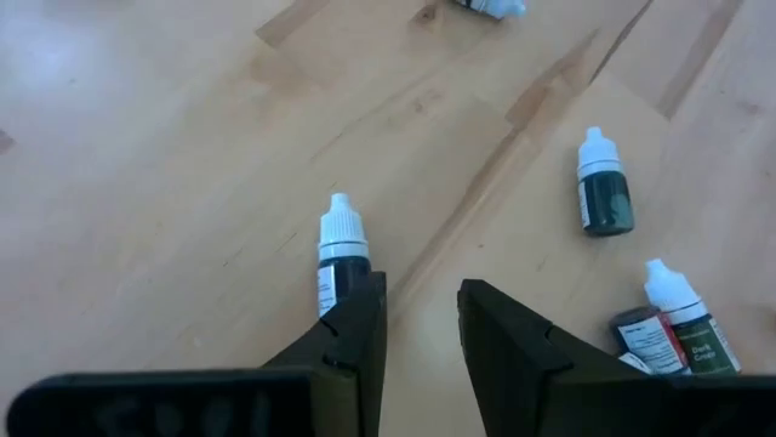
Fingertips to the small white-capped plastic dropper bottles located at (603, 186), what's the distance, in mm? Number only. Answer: 99
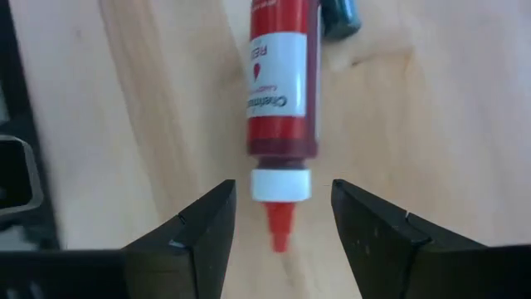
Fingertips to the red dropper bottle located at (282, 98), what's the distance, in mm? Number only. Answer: 40
